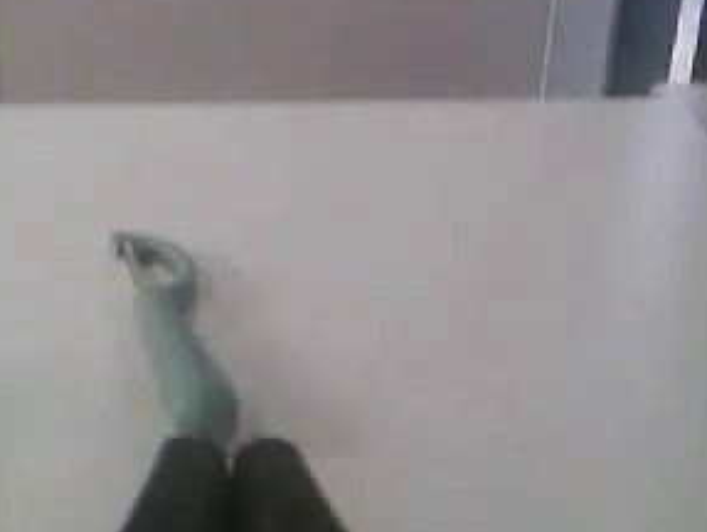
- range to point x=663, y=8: 102.1 cm.
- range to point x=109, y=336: 52.1 cm.
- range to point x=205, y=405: 45.6 cm.
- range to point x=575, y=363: 52.6 cm.
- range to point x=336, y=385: 49.8 cm.
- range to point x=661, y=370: 52.7 cm.
